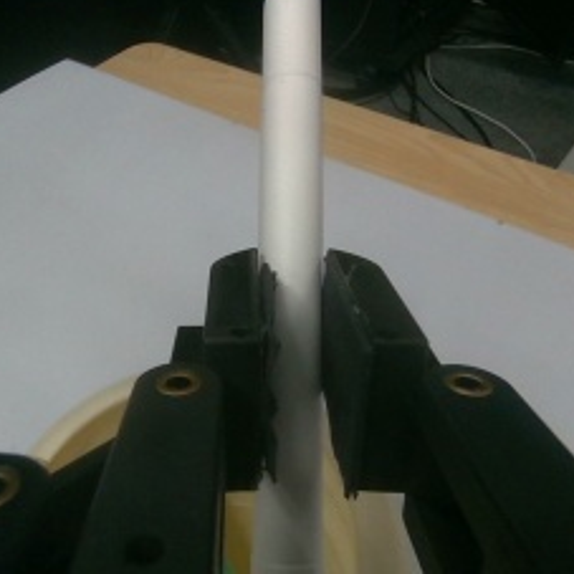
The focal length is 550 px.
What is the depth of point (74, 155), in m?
0.400
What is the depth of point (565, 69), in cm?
162.1
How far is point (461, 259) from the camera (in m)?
0.305
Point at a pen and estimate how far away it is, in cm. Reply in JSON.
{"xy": [292, 195], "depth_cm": 9.3}
